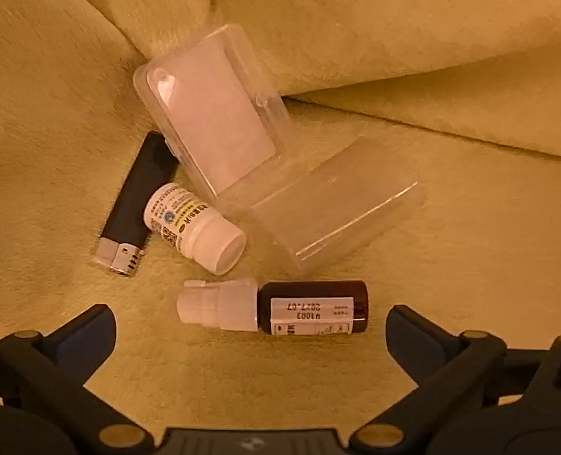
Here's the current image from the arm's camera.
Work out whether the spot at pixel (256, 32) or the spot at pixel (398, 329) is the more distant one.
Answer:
spot at pixel (256, 32)
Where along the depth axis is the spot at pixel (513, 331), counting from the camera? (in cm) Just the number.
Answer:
20.6
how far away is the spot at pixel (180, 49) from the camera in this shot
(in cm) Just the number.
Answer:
18.7
